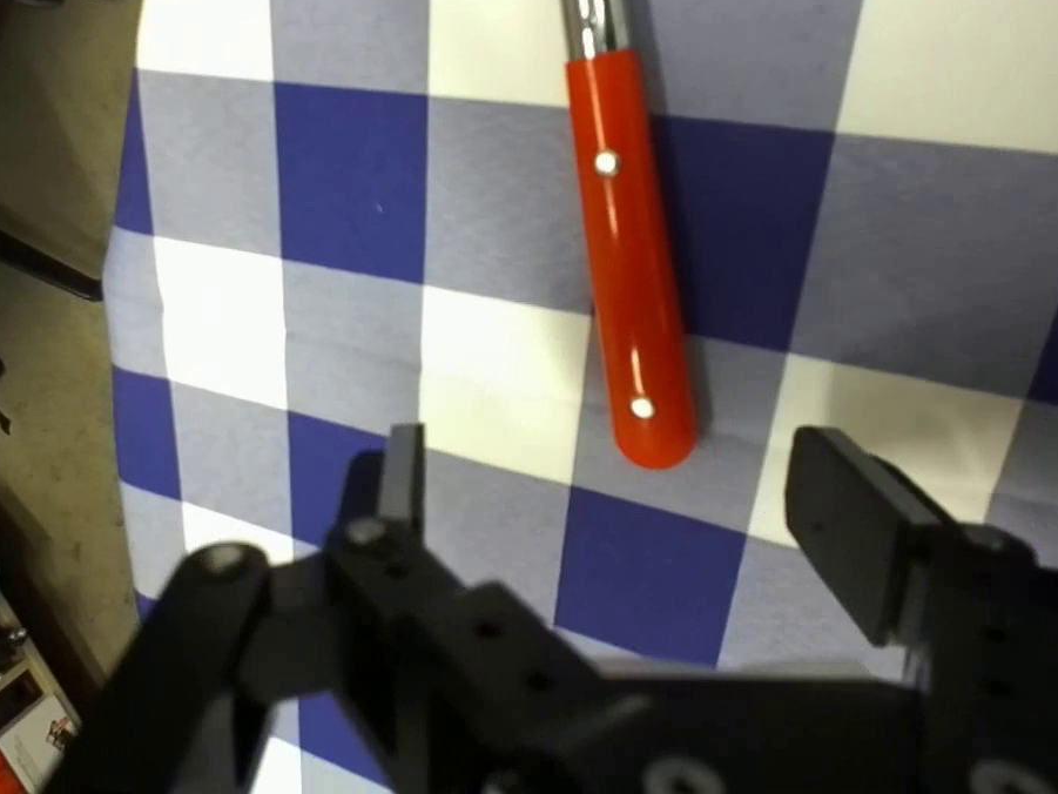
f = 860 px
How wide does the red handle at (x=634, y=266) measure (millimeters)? 15 mm
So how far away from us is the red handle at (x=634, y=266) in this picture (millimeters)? 168 mm
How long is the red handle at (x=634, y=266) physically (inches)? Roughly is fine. 3 in
